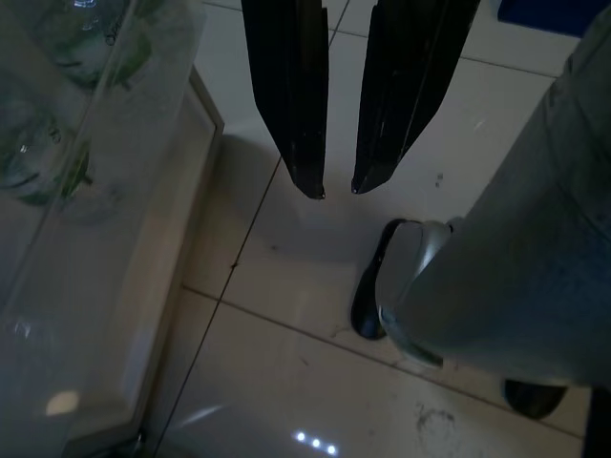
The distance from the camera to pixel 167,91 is 0.28m.
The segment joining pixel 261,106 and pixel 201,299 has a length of 0.58m.
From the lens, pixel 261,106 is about 0.08m away.
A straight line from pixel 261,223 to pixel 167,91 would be 0.36m long.
